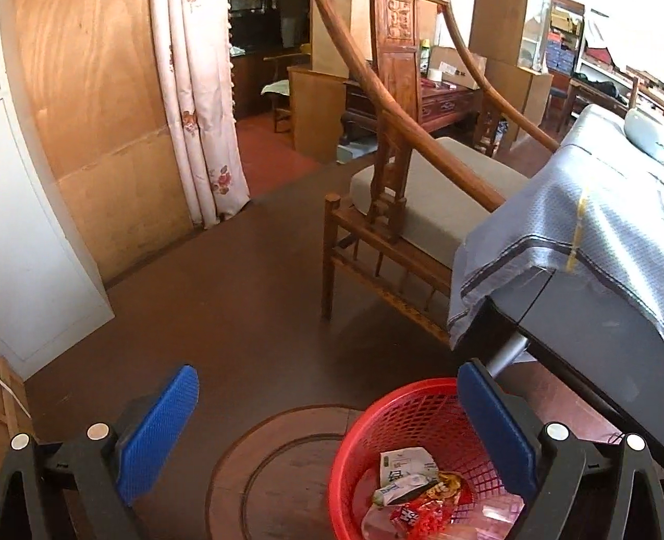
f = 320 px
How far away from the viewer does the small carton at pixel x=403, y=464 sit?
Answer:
approximately 34.9cm
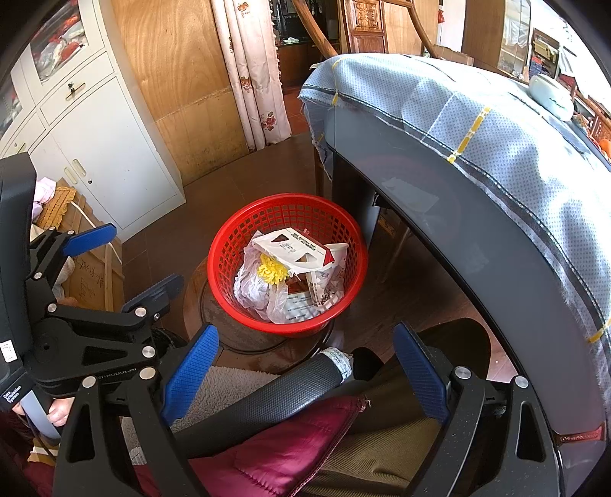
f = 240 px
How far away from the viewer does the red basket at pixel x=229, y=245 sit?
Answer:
approximately 32.7cm
